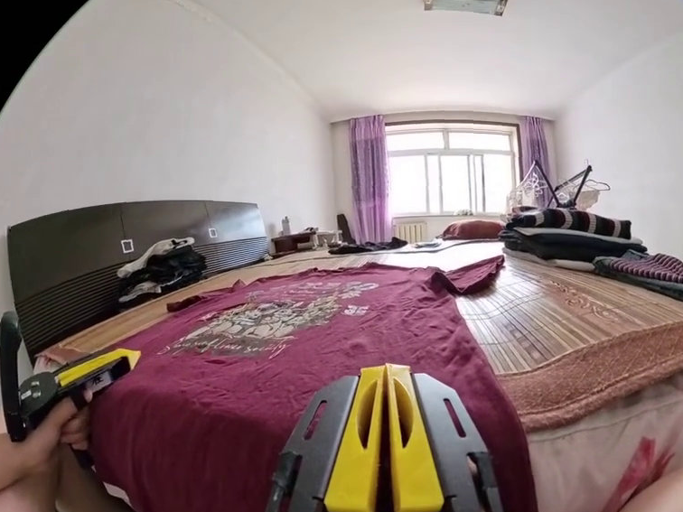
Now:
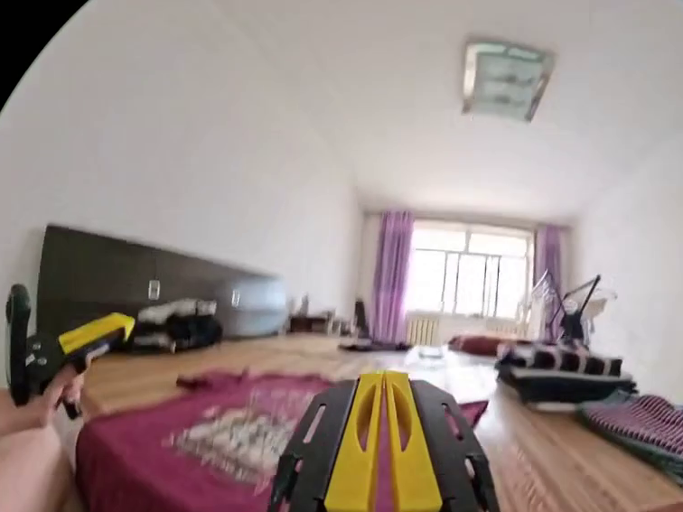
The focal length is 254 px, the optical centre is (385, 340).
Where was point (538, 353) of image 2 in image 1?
[548, 211]
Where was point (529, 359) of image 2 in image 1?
[539, 217]
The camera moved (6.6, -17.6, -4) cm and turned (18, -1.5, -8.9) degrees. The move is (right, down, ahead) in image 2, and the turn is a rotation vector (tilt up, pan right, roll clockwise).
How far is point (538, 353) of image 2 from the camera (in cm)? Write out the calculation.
Same point in image 1: (548, 211)
Lens distortion: too large to triangulate
Estimated depth ≈ 88.8 cm
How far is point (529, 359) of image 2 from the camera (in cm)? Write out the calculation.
Same point in image 1: (539, 217)
Lens distortion: too large to triangulate
Estimated depth ≈ 90.9 cm
